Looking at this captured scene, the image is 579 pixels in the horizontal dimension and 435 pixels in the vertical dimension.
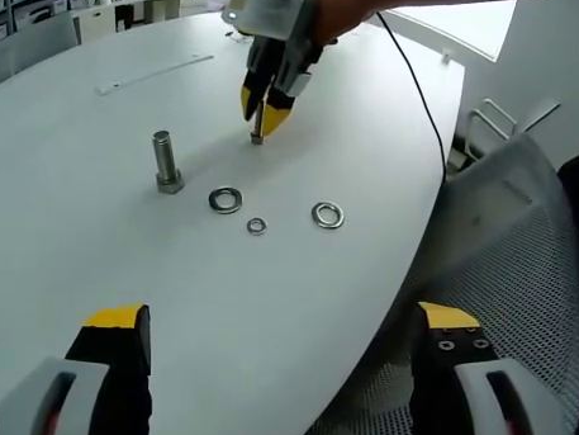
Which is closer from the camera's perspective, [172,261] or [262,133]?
[172,261]

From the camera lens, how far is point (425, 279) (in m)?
0.257

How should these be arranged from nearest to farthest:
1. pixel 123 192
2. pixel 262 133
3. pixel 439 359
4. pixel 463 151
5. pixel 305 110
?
1. pixel 439 359
2. pixel 123 192
3. pixel 262 133
4. pixel 305 110
5. pixel 463 151

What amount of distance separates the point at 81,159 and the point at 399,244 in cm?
40.9

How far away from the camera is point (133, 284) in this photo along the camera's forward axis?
0.642ft

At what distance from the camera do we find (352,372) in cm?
18.4

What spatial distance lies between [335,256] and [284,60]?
0.682 ft

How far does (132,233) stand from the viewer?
226 mm

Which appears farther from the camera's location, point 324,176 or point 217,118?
point 217,118

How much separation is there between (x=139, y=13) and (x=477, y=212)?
416.6 centimetres

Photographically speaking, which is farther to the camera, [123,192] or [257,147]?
[257,147]

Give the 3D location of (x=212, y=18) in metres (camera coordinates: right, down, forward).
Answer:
(-0.340, -0.890, 0.923)

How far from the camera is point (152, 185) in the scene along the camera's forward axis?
0.879 feet

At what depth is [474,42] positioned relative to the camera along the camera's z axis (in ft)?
5.099

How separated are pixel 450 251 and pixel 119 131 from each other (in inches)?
18.22

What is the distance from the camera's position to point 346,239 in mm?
267

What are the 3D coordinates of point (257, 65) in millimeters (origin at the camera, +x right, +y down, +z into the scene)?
(-37, -183, 285)

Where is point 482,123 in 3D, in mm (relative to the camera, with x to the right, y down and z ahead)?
(1018, -455, 1070)

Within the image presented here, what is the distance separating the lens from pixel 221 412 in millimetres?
149

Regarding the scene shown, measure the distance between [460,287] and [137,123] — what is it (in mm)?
459

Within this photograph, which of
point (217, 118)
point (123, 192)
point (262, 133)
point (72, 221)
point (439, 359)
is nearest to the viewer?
point (439, 359)

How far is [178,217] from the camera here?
0.814ft
